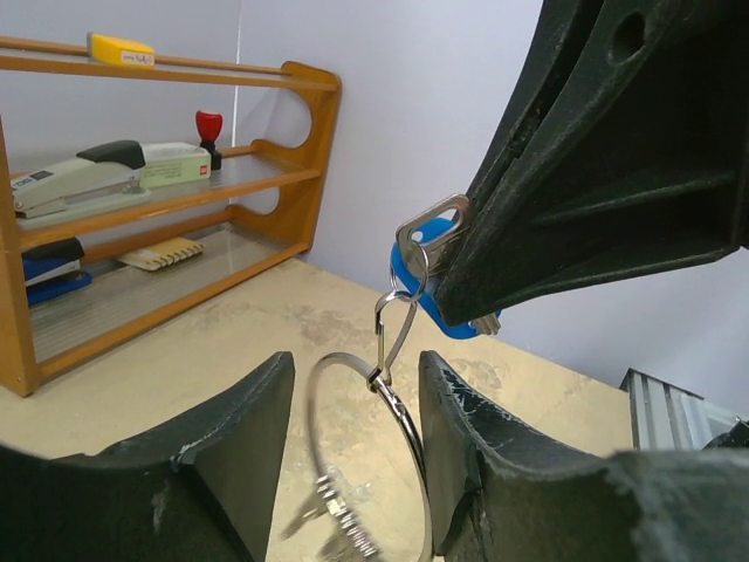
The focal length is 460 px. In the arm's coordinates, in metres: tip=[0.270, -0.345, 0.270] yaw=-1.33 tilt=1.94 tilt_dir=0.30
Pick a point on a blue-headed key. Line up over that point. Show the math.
Blue-headed key: pixel (412, 279)
Going straight down, the gripper lands: below the picture
Offset right in the picture: about 0.012 m
Offset up in the picture: about -0.006 m, after correcting for the viewing angle (in raw pixels, the point is above the landing spot)
Picture right, in the arm's axes = (cos(yaw), sin(yaw)) = (cos(-1.33), sin(-1.33)) = (0.238, -0.971)
Picture up, in the arm's axes = (-sin(yaw), cos(yaw)) = (0.971, 0.238)
Move = offset right * picture right + offset up * picture up = 0.012 * (0.238, -0.971) + (-0.006) * (0.971, 0.238) = (-0.003, -0.013) m
Target = tip + move = (0.270, -0.345) + (-0.003, -0.013) = (0.267, -0.358) m
Distance to move = sqrt((-0.003)^2 + (-0.013)^2) = 0.013 m
Lined up before the move (within 0.02 m)? 0.013 < 0.02, so yes
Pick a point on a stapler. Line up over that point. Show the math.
Stapler: pixel (105, 177)
Going straight down, the gripper lands: below the picture
Offset right in the picture: about -0.253 m
Offset up in the picture: about 0.329 m
Picture right, in the arm's axes = (cos(yaw), sin(yaw)) = (cos(-1.33), sin(-1.33)) = (0.238, -0.971)
Picture up, in the arm's axes = (-sin(yaw), cos(yaw)) = (0.971, 0.238)
Move = offset right * picture right + offset up * picture up = -0.253 * (0.238, -0.971) + 0.329 * (0.971, 0.238) = (0.259, 0.324) m
Target = tip + move = (0.270, -0.345) + (0.259, 0.324) = (0.529, -0.021) m
Distance to move = sqrt(0.259^2 + 0.324^2) = 0.415 m
Lined up before the move (within 0.02 m)? 0.415 >= 0.02, so no
